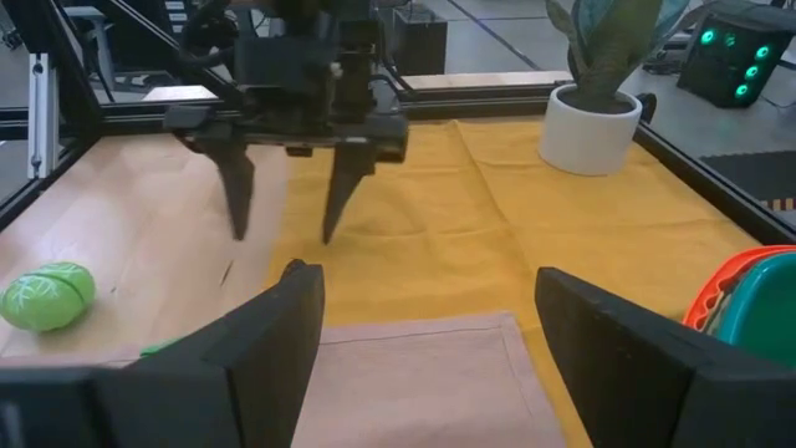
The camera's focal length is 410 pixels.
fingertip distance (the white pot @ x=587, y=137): 39.6 cm
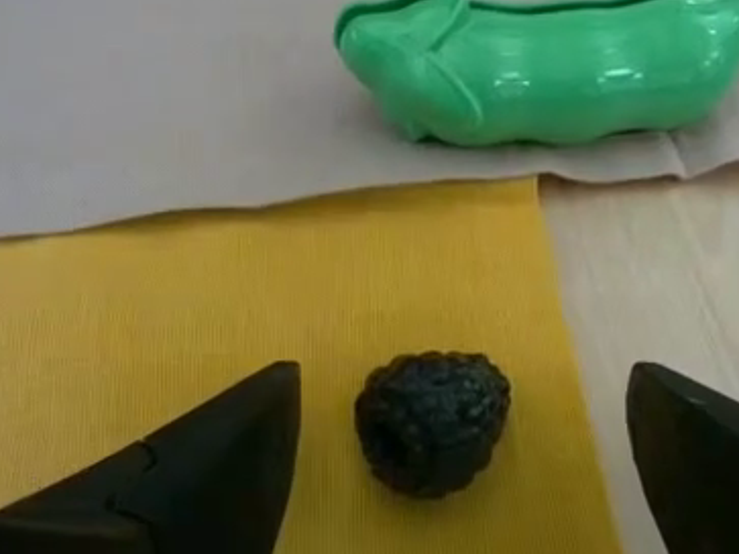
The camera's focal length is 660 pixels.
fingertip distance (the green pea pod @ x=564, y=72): 6.7 cm
